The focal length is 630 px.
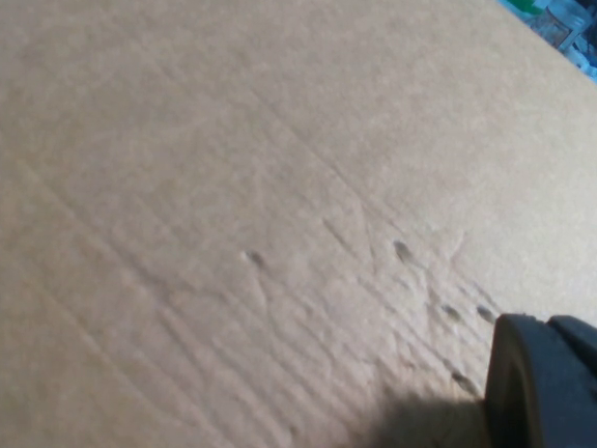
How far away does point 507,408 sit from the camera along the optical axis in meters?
0.108

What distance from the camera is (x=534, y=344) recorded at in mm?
104

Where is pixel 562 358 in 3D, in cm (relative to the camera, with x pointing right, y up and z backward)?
(4.2, -2.1, -10.0)

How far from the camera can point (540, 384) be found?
9.1 centimetres

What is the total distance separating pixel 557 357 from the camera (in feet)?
0.328

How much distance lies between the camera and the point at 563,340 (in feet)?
0.350

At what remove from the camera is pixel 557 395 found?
0.089m

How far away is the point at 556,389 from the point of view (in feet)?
0.296

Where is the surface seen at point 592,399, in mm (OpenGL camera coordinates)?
(41, -24, -88)

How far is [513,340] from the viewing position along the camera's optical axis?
0.108 metres

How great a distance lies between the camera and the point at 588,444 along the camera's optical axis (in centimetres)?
7.7

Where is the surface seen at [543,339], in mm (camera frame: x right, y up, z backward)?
(41, -20, -107)
